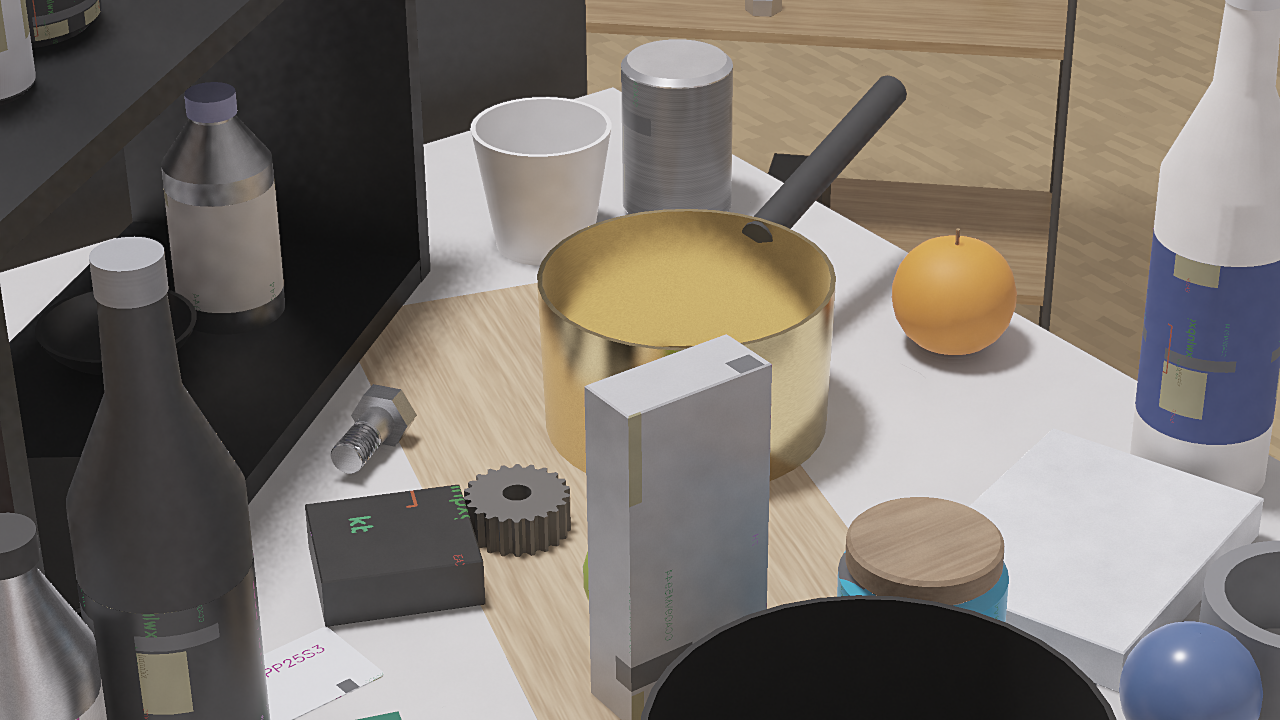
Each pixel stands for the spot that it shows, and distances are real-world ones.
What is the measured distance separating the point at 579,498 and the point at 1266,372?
0.38 meters

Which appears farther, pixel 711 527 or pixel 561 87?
pixel 561 87

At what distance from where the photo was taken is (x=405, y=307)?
1.60 m

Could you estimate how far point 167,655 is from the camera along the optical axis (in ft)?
3.51

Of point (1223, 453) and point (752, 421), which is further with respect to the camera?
point (1223, 453)

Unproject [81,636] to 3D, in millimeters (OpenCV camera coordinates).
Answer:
(-233, 115, 1049)

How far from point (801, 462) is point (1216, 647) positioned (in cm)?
32.4

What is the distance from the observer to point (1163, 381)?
4.497 feet

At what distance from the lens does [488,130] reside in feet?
5.42

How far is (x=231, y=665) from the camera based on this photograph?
1.09m

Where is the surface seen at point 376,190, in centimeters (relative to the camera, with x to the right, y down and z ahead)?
(-16.8, -10.8, 160.2)

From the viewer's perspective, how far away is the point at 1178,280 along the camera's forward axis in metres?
1.34

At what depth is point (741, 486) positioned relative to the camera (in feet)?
3.94

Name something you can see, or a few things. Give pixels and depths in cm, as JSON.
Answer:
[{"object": "bolt", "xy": [373, 427], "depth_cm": 142.8}, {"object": "pot", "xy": [704, 295], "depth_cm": 152.7}]

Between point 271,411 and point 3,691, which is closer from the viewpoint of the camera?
point 3,691

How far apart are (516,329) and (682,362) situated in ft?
1.33

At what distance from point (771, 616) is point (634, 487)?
0.09m

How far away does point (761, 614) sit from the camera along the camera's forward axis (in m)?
1.11
